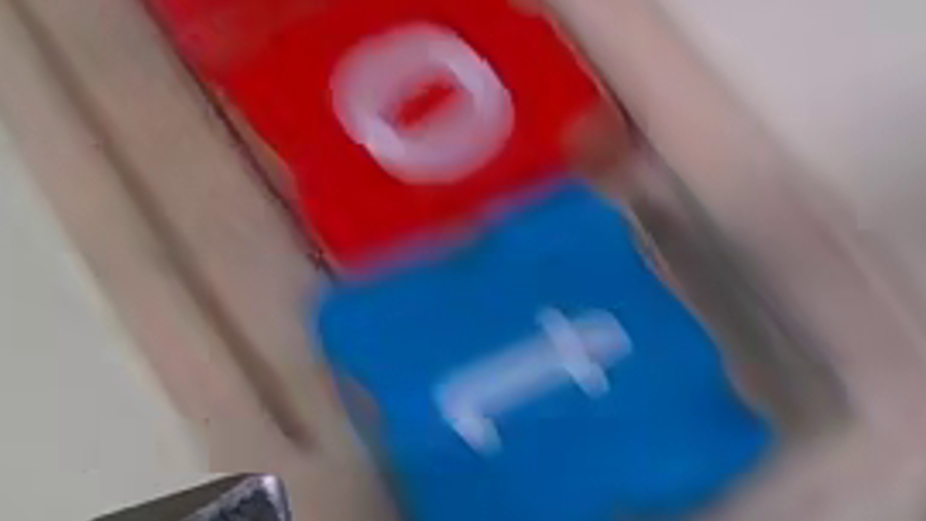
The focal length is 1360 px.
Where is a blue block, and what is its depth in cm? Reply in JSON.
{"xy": [547, 402], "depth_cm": 12.3}
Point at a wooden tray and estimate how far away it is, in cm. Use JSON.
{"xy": [180, 227], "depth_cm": 13.5}
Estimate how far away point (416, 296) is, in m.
0.126
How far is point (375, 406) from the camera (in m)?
0.123
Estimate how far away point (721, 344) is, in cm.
12.8
